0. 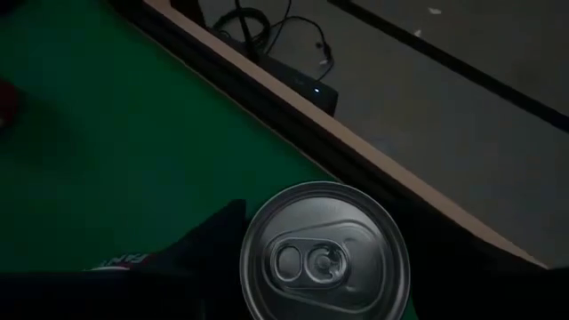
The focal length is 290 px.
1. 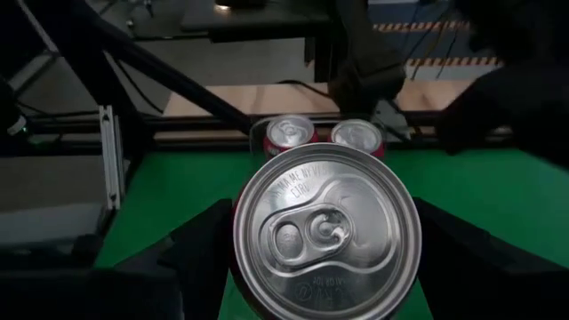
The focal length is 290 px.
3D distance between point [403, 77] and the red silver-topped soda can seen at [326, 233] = 35 centimetres
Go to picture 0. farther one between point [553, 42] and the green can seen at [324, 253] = Point [553, 42]
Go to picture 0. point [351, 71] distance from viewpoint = 111 centimetres
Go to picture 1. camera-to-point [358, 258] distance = 9 centimetres
